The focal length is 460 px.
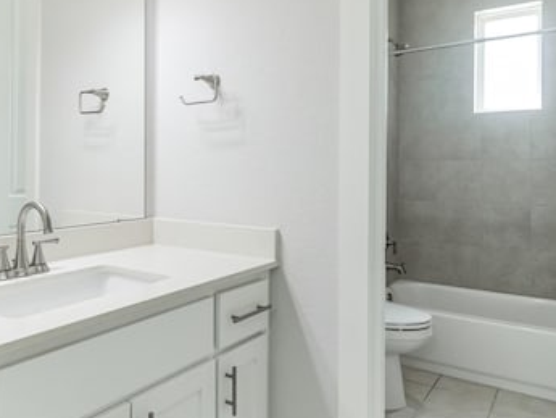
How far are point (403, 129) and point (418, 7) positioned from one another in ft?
2.94

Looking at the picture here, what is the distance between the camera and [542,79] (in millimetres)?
2982

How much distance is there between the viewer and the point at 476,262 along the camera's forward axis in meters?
3.24

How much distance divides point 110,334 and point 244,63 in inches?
38.8

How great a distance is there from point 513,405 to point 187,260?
6.30 feet

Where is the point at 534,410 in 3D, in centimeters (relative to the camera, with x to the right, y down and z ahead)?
(126, 99, 238)

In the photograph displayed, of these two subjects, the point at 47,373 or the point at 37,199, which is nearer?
the point at 47,373

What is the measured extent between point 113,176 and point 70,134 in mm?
219

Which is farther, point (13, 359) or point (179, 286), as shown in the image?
point (179, 286)

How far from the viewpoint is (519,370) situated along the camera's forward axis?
2525 mm

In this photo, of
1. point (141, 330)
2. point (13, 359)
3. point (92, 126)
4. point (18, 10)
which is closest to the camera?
point (13, 359)

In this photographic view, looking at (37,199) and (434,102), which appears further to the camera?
(434,102)

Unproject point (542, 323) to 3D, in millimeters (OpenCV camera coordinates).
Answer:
(1641, 702, 2969)

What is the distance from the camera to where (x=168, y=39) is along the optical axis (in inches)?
68.8

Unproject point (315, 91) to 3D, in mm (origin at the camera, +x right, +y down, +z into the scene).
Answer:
(115, -376, 1437)

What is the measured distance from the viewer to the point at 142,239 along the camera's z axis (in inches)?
70.8

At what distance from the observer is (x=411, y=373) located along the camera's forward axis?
2806mm

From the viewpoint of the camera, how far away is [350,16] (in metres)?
1.34

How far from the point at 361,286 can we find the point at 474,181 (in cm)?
218

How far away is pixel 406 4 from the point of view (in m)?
3.35

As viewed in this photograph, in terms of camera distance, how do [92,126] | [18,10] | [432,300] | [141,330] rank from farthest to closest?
[432,300], [92,126], [18,10], [141,330]

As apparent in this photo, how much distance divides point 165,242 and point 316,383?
77 cm

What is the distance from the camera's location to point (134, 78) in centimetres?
177
